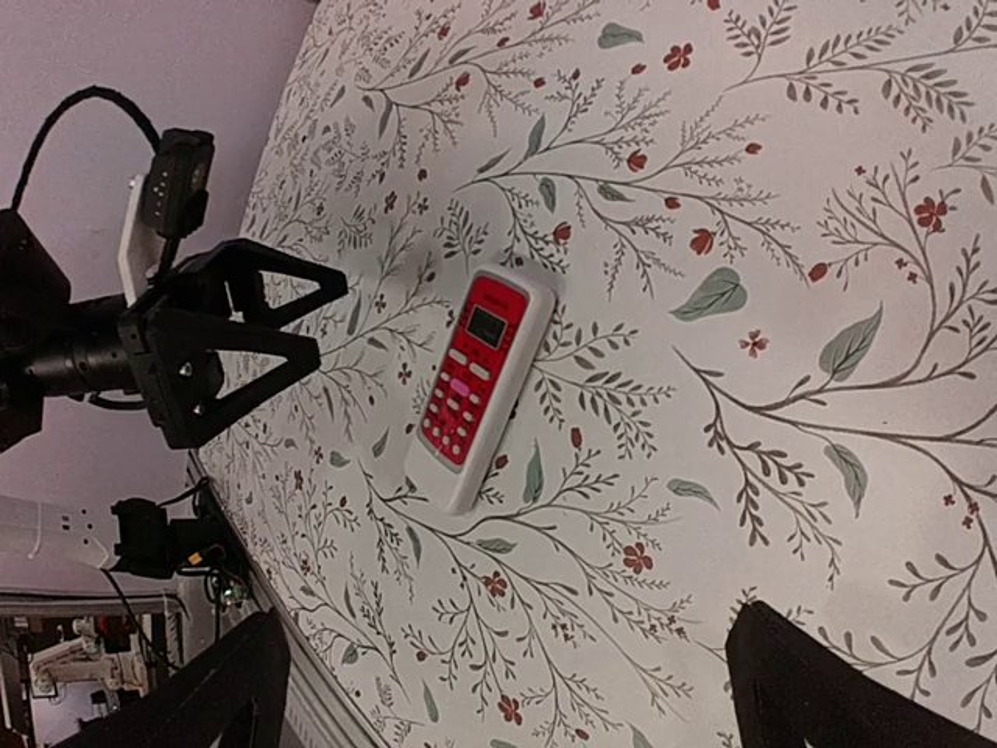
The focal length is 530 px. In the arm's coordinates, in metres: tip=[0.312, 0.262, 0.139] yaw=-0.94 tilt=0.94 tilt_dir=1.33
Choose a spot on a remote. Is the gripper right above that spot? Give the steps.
Remote: at (475, 387)
Where the gripper would land: (726, 559)
Gap right in the image ≈ -0.118 m
Gap up in the image ≈ 0.085 m
Image right, in the arm's axes = (cos(yaw), sin(yaw)) = (cos(-0.94), sin(-0.94)) = (0.590, -0.808)
Image up, in the arm's axes = (-sin(yaw), cos(yaw)) = (0.808, 0.590)
Move = gap right * image right + gap up * image up = -0.118 * (0.590, -0.808) + 0.085 * (0.808, 0.590) = (-0.001, 0.145) m
Target = tip + move = (0.312, 0.262) + (-0.001, 0.145) = (0.311, 0.407) m
Length of the move = sqrt((-0.001)^2 + 0.145^2) = 0.145 m
Lined up (within 0.02 m)? 0.145 >= 0.02, so no
